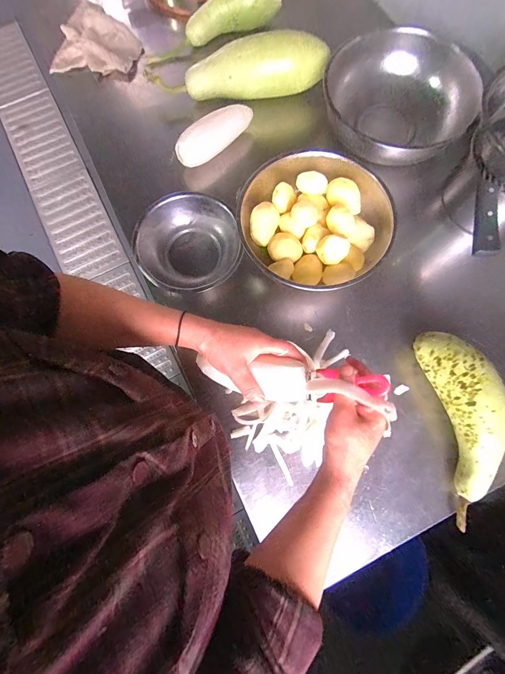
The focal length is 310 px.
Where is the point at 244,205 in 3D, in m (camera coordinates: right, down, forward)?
(-0.013, -0.223, 0.528)

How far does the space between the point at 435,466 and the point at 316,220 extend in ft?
1.44

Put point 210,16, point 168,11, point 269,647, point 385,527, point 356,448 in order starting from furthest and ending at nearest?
point 168,11
point 210,16
point 385,527
point 356,448
point 269,647

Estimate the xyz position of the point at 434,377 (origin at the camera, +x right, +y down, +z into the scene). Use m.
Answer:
(0.277, 0.061, 0.477)

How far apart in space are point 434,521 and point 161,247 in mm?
625

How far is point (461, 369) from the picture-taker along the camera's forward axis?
448 mm

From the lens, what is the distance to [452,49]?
1.997ft

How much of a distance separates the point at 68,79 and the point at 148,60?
0.19 m

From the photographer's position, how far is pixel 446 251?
692 millimetres

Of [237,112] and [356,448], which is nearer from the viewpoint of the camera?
[356,448]

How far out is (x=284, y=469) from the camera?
487 millimetres

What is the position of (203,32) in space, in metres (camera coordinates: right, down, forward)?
(-0.112, -0.699, 0.718)

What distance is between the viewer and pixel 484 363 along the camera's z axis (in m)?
0.45

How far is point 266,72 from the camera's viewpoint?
624 millimetres

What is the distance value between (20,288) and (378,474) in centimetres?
51.8

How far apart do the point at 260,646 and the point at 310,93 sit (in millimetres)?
890

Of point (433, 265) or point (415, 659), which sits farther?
point (415, 659)

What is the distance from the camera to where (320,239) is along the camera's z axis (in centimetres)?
51.7

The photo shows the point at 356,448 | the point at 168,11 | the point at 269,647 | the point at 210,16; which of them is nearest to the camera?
the point at 269,647

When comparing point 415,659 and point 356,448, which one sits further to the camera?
point 415,659

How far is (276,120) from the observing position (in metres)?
0.70

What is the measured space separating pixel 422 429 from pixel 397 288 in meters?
0.37

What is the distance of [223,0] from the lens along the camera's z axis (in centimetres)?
70.4
